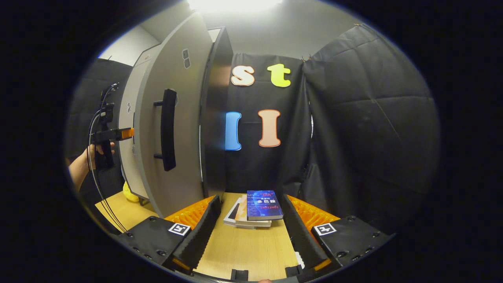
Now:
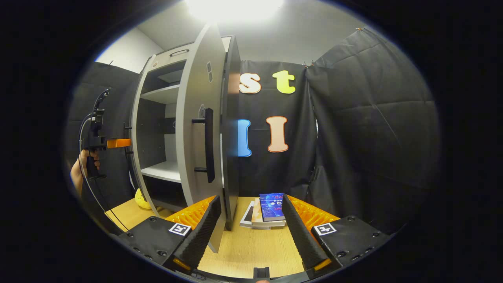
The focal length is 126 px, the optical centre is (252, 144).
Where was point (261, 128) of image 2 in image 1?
[252, 122]
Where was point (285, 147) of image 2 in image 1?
[277, 142]
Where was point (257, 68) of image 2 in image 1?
[252, 61]
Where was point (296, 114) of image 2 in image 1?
[290, 108]
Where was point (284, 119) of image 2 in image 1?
[277, 113]
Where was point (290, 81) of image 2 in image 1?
[285, 74]
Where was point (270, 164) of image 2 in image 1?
[260, 159]
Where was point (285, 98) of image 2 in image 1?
[280, 91]
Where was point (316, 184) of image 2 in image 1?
[309, 183]
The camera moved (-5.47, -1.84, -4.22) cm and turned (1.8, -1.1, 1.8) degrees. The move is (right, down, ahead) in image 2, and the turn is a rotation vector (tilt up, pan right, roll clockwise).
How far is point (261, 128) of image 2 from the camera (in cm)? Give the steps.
Match in image 1: (252, 122)
Lens distortion: small
With the camera's turn undone = (252, 122) rotated by (-1.8, 1.1, -1.8) degrees = (254, 126)
Shift in x = 254 - 261 = -7 px, too small to triangulate
Depth by eye ≈ 95.7 cm
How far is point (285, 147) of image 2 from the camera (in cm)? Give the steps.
Match in image 1: (277, 142)
Lens distortion: small
With the camera's turn undone = (277, 142) rotated by (-1.8, 1.1, -1.8) degrees = (280, 145)
Shift in x = 280 - 285 = -5 px, too small to triangulate
Depth by eye ≈ 98.3 cm
